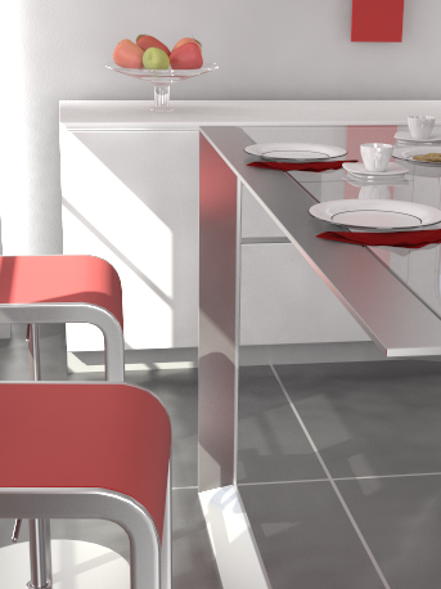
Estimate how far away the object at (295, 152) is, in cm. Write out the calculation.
Endpoints: (245, 151), (346, 151)
Actual size: about 21.0 cm
Size in pixels = 346 - 245 = 101 px
Focal length: about 1140 px
Distance from the camera = focal length * actual size / size in pixels = 1140 * 21.0 / 101 = 237.0 cm
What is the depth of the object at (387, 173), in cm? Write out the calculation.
Endpoints: (342, 168), (407, 170)
Actual size: about 12.6 cm
Size in pixels = sqrt((407 - 342)^2 + (170 - 168)^2) = 65 px
Distance from the camera = focal length * actual size / size in pixels = 1140 * 12.6 / 65 = 221.0 cm
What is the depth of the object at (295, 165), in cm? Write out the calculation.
Endpoints: (251, 161), (356, 161)
Actual size: about 20.7 cm
Size in pixels = 356 - 251 = 105 px
Distance from the camera = focal length * actual size / size in pixels = 1140 * 20.7 / 105 = 224.7 cm
